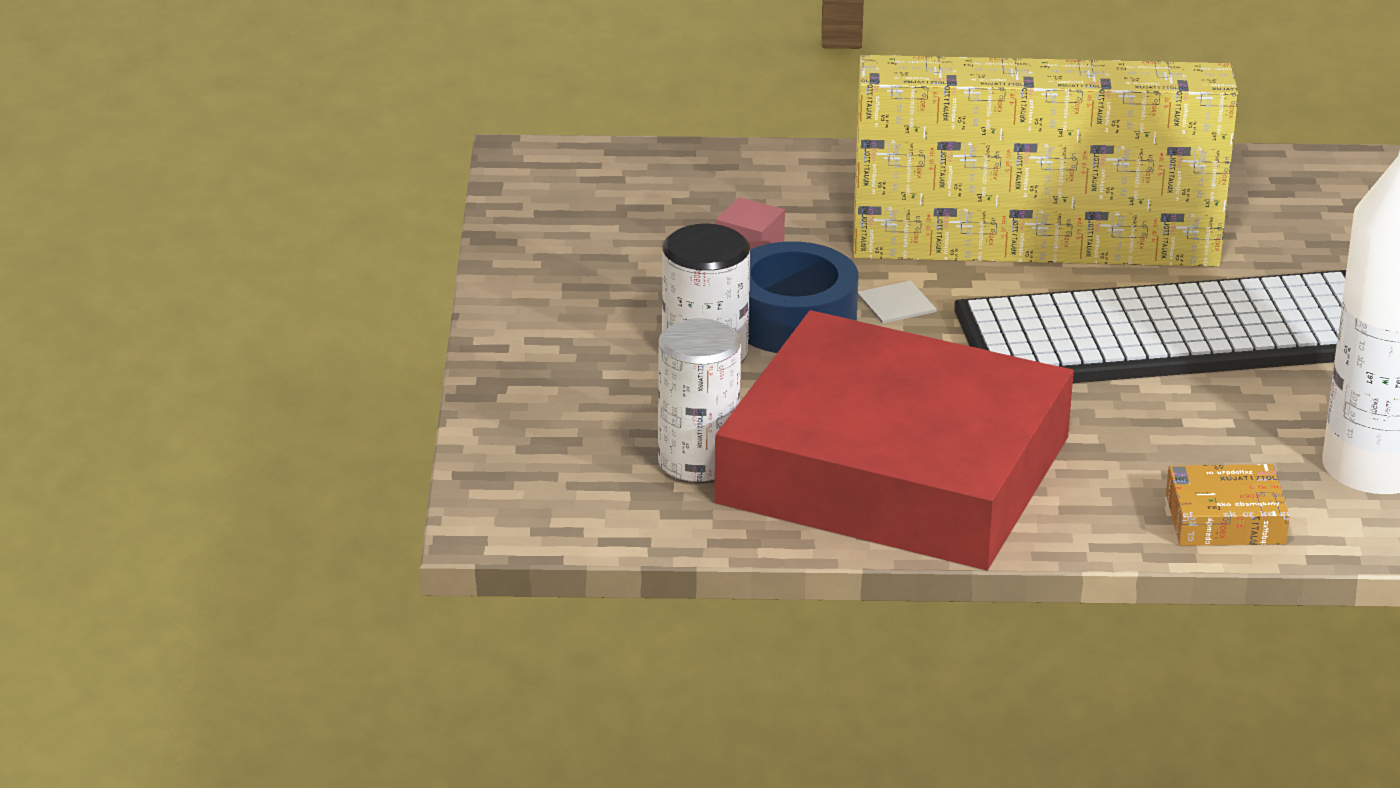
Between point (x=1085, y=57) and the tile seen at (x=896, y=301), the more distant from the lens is point (x=1085, y=57).
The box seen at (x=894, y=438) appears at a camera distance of 2.77 metres.
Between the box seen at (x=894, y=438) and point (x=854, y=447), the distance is 0.03 metres.
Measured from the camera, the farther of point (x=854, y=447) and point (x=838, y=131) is point (x=838, y=131).
